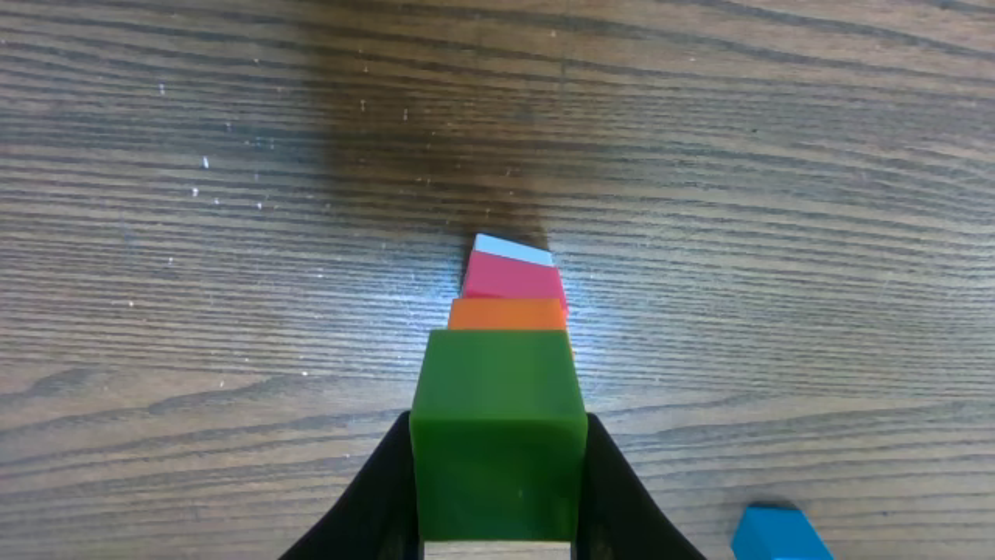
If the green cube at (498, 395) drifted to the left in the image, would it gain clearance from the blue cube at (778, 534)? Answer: yes
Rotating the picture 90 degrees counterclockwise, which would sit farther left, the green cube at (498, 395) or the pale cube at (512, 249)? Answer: the pale cube
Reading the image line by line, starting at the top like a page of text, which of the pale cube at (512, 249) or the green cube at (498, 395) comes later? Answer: the green cube
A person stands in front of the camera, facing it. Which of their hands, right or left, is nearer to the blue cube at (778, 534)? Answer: left
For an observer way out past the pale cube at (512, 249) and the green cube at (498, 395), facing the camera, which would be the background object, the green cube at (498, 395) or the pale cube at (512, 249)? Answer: the green cube
